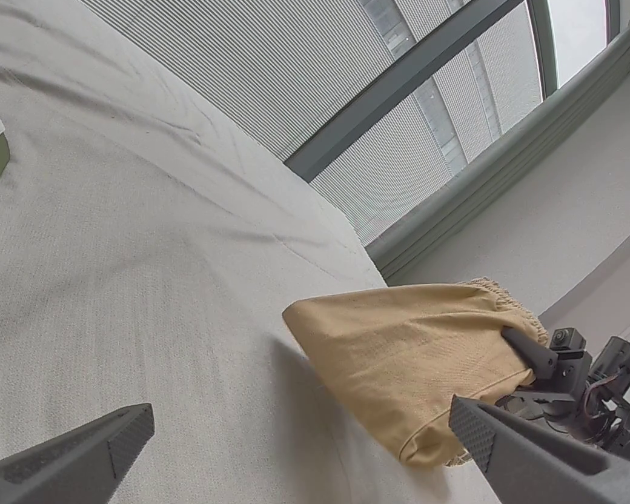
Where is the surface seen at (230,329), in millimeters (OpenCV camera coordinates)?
(-96, 89, 345)

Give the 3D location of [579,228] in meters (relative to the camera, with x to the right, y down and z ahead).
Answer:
(1.639, -0.144, 1.618)

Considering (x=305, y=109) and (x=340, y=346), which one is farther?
(x=305, y=109)

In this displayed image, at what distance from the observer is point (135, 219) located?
0.32 metres

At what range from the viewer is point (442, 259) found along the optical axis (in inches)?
79.65

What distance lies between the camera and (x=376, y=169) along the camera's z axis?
1.57 m

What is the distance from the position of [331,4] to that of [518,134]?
4.277 feet

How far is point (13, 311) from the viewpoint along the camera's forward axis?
0.16 meters

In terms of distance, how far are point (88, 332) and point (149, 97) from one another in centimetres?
56.9

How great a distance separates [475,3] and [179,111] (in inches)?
57.52

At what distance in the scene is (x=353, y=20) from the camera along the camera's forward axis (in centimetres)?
109.1

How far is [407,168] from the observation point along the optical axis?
64.44 inches

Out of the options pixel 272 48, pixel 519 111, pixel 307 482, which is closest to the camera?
pixel 307 482

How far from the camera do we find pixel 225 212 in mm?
516

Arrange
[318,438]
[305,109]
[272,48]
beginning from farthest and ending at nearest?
[305,109], [272,48], [318,438]

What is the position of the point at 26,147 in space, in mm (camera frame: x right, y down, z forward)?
(-292, -108, 235)

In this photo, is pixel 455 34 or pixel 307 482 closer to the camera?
pixel 307 482

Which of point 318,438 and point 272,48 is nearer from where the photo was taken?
point 318,438

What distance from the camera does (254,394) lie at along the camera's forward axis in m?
0.31

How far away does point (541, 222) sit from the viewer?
175.4 centimetres

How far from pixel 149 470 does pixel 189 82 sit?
1.19m

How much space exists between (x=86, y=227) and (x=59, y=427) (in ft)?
0.61

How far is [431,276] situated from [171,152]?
6.099 ft
